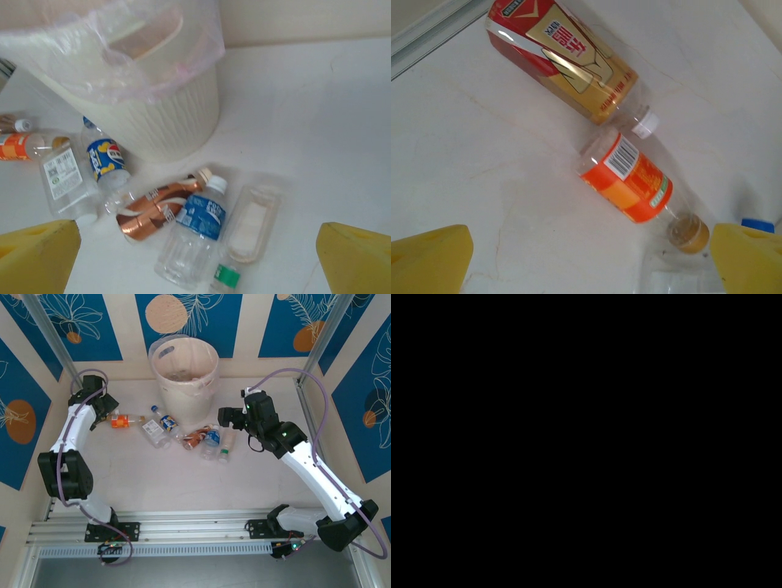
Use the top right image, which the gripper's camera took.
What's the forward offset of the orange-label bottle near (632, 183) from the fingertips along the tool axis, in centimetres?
approx. 10.7 centimetres
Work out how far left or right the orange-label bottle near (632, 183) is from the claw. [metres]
0.038 metres right
